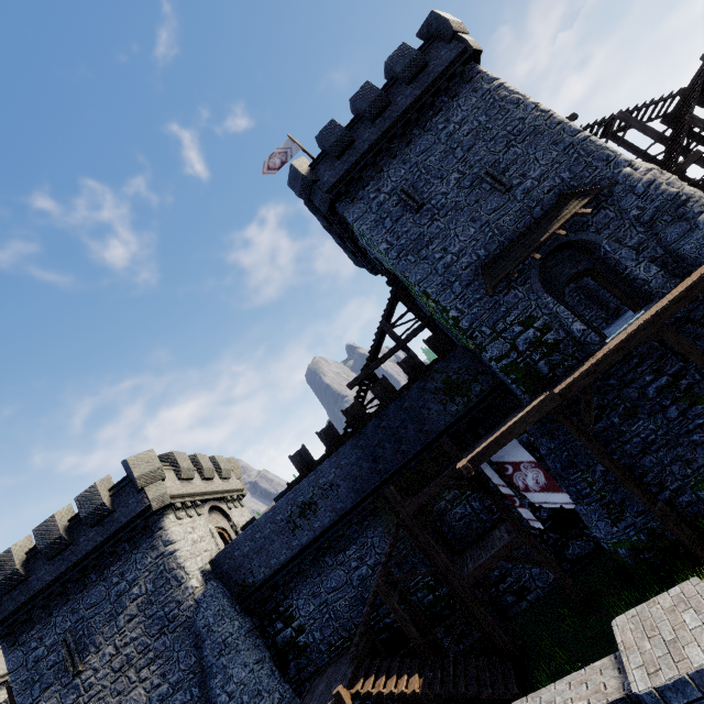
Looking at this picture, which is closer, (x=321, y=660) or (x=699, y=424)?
(x=699, y=424)

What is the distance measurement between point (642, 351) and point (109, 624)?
2645cm

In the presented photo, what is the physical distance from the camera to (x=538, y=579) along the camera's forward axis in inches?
600

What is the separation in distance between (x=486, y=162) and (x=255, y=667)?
2538 centimetres

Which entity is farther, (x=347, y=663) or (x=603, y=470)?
(x=347, y=663)

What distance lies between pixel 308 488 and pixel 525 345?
41.1ft

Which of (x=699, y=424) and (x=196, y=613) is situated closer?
(x=699, y=424)

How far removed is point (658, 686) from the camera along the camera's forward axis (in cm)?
295

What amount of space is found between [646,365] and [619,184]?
7607 millimetres

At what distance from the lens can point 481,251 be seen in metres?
16.0

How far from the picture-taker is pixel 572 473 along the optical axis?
12.7m

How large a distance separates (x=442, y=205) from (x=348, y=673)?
64.8 feet

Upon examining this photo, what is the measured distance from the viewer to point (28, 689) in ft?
54.6

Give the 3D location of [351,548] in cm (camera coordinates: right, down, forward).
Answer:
(-3, 979, 1755)

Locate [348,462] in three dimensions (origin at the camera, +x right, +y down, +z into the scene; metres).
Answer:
(-0.20, 5.65, 18.00)

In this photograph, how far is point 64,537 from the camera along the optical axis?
58.5 feet

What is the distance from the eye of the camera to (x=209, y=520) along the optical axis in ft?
70.6

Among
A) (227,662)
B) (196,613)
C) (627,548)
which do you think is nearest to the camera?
(627,548)

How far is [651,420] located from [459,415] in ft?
23.3

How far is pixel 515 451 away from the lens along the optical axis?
39.5ft

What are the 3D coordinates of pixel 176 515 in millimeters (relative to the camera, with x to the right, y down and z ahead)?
(-9525, 8868, 19109)

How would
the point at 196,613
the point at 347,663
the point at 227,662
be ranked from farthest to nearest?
the point at 196,613, the point at 227,662, the point at 347,663

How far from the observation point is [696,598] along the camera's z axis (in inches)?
133
